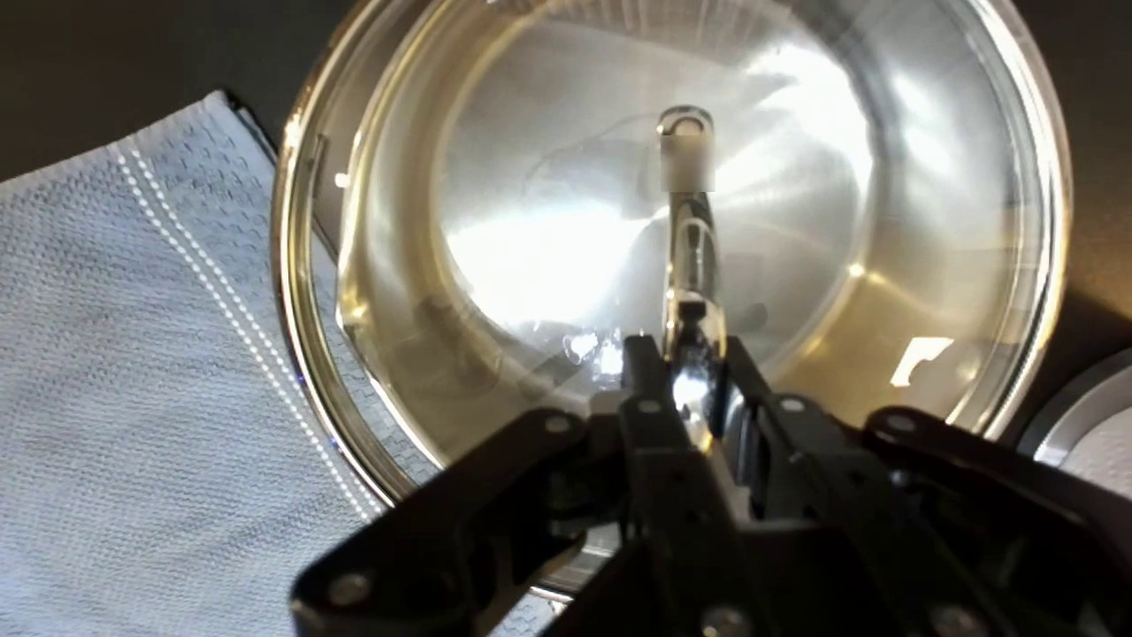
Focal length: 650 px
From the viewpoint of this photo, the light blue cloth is 37.0 centimetres away.
